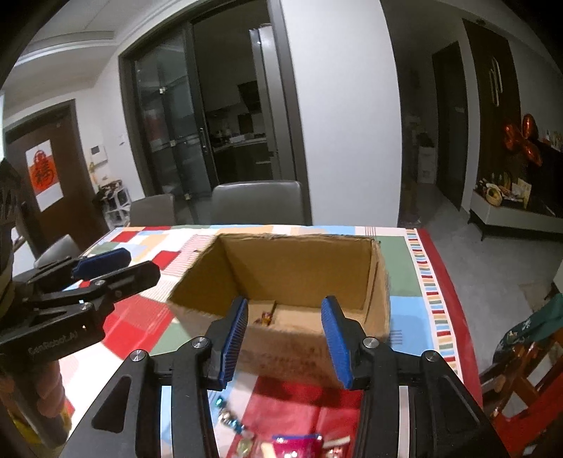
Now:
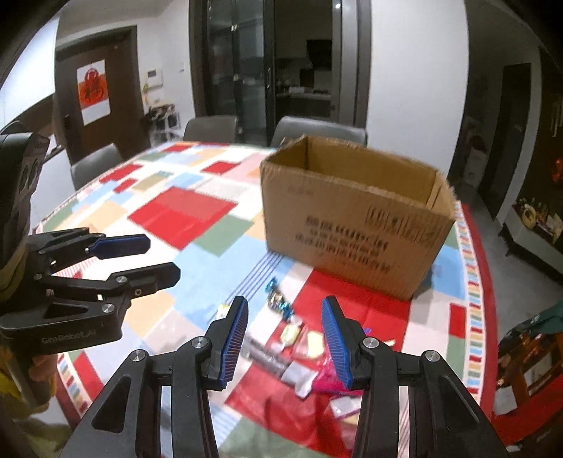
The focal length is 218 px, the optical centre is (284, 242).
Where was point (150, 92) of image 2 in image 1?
[97, 170]
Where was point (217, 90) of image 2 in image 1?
[158, 158]
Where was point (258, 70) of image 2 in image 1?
[193, 130]
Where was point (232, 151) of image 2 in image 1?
[173, 235]
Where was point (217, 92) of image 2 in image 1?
[158, 161]
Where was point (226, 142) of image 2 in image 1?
[167, 225]
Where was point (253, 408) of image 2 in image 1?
out of view
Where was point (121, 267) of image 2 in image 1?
[94, 387]
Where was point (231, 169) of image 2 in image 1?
[173, 260]
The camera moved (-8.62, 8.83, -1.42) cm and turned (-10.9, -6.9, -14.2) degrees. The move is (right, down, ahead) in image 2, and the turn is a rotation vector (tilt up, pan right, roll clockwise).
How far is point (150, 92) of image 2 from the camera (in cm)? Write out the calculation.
Same point in image 1: (97, 170)
Lens distortion: too large to triangulate
Depth ~ 154.9 cm
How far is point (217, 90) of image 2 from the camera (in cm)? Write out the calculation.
Same point in image 1: (158, 158)
Lens distortion: too large to triangulate
Depth ~ 156.7 cm
